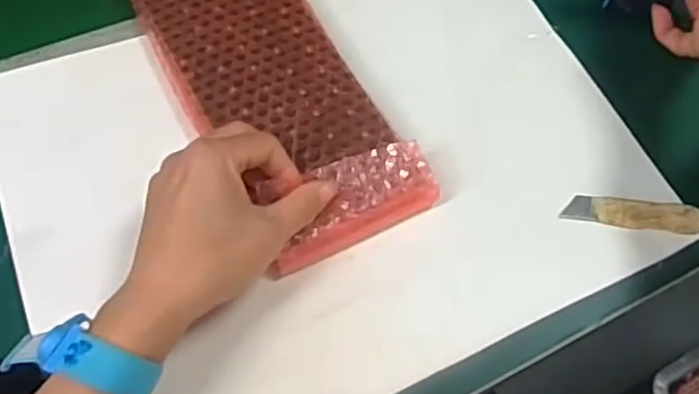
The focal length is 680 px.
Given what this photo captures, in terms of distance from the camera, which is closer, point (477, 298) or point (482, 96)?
point (477, 298)

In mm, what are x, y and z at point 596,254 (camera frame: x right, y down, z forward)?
(153, 35, 403)

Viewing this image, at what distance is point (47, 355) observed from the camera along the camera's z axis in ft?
1.059

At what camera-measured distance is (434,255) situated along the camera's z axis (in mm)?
406

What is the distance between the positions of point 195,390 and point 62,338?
0.077 metres

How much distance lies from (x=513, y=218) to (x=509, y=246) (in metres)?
0.019

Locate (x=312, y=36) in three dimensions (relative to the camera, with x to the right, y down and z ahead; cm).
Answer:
(-2.3, -10.8, 45.8)

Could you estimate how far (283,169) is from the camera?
387 mm

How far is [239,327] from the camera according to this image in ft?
1.267

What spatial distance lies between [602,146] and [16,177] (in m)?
0.374

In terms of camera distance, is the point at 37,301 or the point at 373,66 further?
the point at 373,66

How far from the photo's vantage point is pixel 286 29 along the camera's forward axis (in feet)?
1.515

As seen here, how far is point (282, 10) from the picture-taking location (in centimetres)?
47.0

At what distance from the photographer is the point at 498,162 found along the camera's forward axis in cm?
43.6

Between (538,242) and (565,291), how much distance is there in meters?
0.035

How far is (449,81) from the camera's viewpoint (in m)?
0.465

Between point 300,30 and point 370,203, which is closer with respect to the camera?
point 370,203

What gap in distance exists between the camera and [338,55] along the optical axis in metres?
0.451

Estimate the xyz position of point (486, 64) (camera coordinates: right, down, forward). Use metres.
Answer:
(0.099, -0.095, 0.474)

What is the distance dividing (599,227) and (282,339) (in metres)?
0.204

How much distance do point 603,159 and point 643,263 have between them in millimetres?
76
